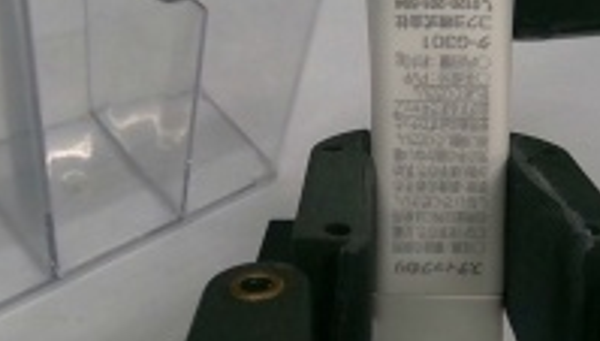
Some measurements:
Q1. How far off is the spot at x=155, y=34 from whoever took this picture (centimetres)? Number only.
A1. 15.3

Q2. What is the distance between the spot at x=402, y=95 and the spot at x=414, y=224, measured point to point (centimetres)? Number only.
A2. 1.9

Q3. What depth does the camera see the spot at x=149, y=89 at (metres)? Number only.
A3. 0.164

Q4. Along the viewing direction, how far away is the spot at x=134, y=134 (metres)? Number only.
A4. 0.172

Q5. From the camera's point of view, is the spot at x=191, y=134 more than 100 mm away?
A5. Yes

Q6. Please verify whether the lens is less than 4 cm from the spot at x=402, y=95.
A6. No

